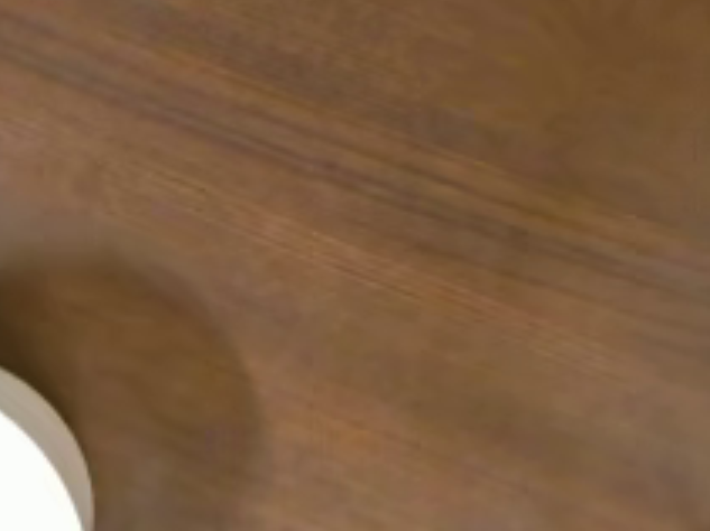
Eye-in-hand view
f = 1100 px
From where this photo was taken, how far away is the point at x=600, y=485 in cm?
Answer: Around 35.7 centimeters.
So how far away from us is the point at x=180, y=15 in this picture in cm?
Answer: Roughly 33.1 centimeters from the viewpoint.
distance from camera to the point at x=334, y=428 in cm?
Answer: That's 35.8 centimeters.
